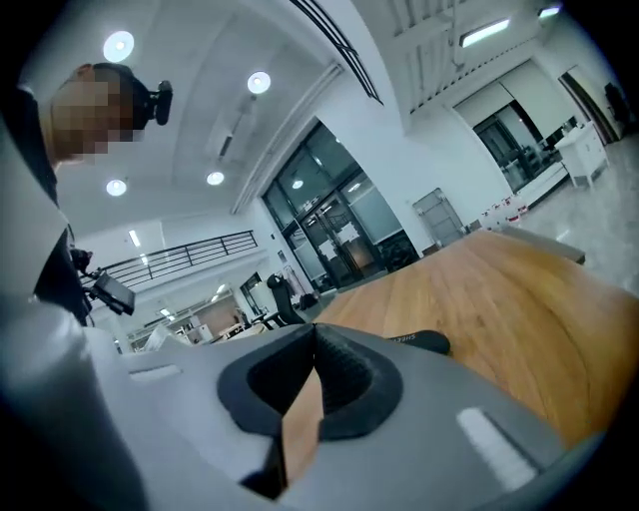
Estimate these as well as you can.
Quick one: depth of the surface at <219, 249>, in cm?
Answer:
It's roughly 413 cm from the lens.
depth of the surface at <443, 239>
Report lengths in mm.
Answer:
2288 mm, roughly.
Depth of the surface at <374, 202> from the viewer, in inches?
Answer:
The camera is 129 in from the surface at <374, 202>.
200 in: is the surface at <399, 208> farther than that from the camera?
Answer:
No
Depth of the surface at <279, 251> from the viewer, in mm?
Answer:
Estimated at 4771 mm.
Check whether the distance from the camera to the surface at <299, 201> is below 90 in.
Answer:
No
